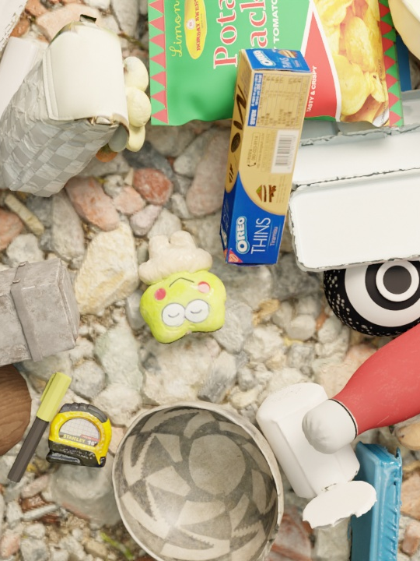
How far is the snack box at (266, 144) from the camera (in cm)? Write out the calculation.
Opposite edges: (276, 49), (253, 264)
Real span ≈ 20.8 cm
Span in pixels = √((276 − 253)² + (264 − 49)²) = 216 px
Focal length ≈ 710 px
Depth = focal length × real span / span in pixels = 710 × 20.8 / 216 = 68.4 cm
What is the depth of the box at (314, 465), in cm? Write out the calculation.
Opposite edges: (281, 388), (345, 518)
Real span ≈ 14.1 cm
Span in pixels = √((345 − 281)² + (518 − 388)²) = 145 px
Depth = focal length × real span / span in pixels = 710 × 14.1 / 145 = 69.0 cm
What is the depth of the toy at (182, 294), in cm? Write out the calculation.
Opposite edges: (176, 231), (176, 340)
Real span ≈ 11.5 cm
Span in pixels = 340 − 231 = 109 px
Depth = focal length × real span / span in pixels = 710 × 11.5 / 109 = 74.9 cm
